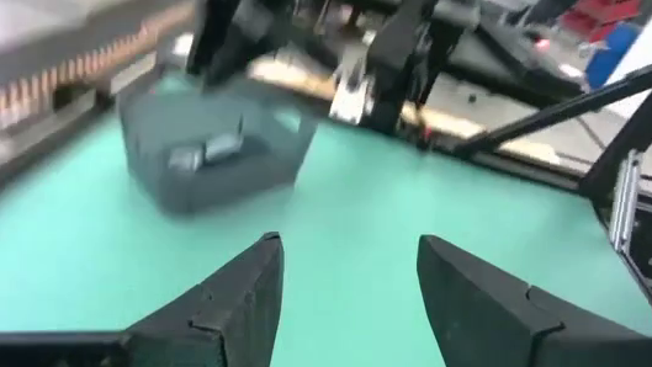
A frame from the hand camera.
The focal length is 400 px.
Find the distance between pixel <643, 36> and the camera. A rough figure will do. Answer in a sentence. Answer: The camera is 3500 millimeters from pixel <643, 36>.
Find which of pixel <306, 297> and pixel <498, 206> lies farther from the camera. Answer in a sentence. Answer: That's pixel <498, 206>.
Tell me the distance from the viewpoint to pixel <224, 113>. A rough figure will do. Tell me briefly. Answer: Roughly 541 millimeters from the viewpoint.
Of pixel <332, 177> and pixel <457, 165>, is the latter farther from the camera? True or false? Answer: True
